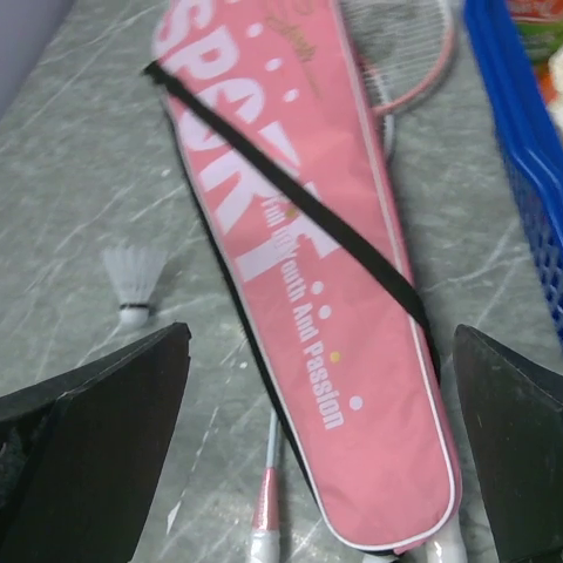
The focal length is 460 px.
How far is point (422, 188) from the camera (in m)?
0.444
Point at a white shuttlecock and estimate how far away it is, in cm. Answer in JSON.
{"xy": [133, 266], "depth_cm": 49.8}
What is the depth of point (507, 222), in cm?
41.0
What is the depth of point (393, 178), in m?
0.456
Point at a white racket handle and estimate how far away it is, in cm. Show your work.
Pixel: (448, 538)
Endpoints: (424, 544), (462, 538)
Size in the image = √((462 − 424)² + (544 − 538)²) = 38 px
Real size ≈ 2.7 cm
Distance = focal length × real size ÷ size in the image = 460 × 2.7 ÷ 38 = 32.7 cm
